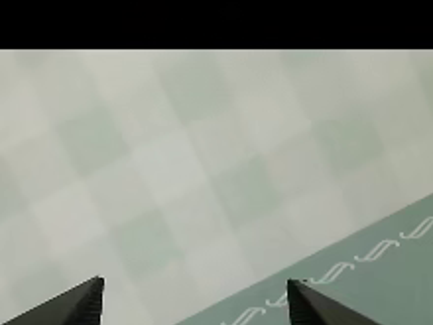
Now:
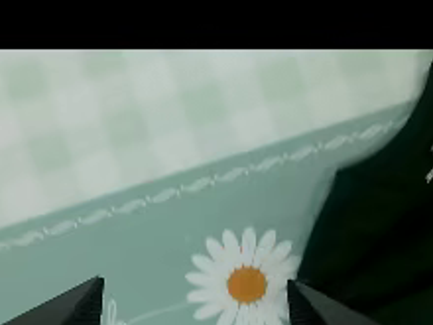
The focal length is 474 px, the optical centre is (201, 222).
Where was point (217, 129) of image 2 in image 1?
[169, 278]
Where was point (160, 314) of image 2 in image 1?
out of view
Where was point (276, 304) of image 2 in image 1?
out of view
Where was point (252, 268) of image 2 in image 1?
out of view
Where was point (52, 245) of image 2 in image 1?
out of view
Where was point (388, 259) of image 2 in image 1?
out of view
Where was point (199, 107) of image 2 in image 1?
[141, 252]
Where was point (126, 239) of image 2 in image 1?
out of view
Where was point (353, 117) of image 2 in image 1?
[349, 236]
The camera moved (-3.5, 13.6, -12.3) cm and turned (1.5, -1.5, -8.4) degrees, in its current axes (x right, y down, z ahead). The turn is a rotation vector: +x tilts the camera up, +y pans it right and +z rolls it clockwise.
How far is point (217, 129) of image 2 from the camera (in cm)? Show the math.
In image 1: (169, 278)
Lens distortion: small
Corrected for the turn = (169, 278) rotated by (-1.5, 1.5, 8.4) degrees = (173, 286)
Disparity in y = 286 - 129 = 157 px
Pixels from centre = 286 - 222 = 64 px
Depth = (focal length * move down - pixels from centre * move ahead) / disparity = (474 * 13.6 - 64 * (-12.3)) / 157 = (6446.4 - (-787.2)) / 157 = 7233.6 / 157 = 46.1 cm
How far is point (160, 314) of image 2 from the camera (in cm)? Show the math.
In image 1: out of view, so can't triangulate
Depth by eye ≈ 46.5 cm
